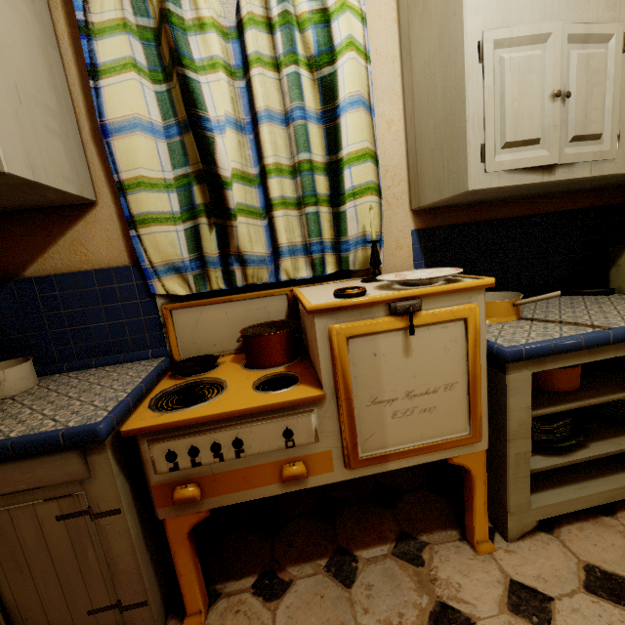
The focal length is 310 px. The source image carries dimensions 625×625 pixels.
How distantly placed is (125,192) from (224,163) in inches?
17.4

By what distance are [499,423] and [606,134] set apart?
1.14m

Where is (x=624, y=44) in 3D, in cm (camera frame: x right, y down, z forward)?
(110, -94, 110)

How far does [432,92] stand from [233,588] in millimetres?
2089

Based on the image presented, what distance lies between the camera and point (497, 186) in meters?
1.13

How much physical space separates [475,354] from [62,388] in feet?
5.08

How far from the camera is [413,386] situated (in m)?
1.04

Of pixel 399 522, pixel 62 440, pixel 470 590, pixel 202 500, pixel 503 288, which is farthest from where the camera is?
pixel 503 288

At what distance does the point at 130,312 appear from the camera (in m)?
1.46

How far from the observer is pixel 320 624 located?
1.04m

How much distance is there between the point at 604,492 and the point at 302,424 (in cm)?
129

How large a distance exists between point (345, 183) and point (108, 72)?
1038 millimetres

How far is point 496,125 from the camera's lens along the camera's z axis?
1.09m

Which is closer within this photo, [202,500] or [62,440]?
[62,440]

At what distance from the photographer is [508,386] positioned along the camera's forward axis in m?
1.10

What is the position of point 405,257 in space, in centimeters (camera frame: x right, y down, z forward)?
(48, -29, 162)

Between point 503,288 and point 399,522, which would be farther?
point 503,288

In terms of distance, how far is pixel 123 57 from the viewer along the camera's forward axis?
1.24 m

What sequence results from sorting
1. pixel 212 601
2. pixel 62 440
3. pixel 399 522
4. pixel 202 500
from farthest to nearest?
pixel 399 522 → pixel 212 601 → pixel 202 500 → pixel 62 440

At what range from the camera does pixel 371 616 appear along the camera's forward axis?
1046mm

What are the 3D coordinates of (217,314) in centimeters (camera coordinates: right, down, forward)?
(-45, 1, 149)

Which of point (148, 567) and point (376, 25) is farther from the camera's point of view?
point (376, 25)

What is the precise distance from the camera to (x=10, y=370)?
1.22 metres
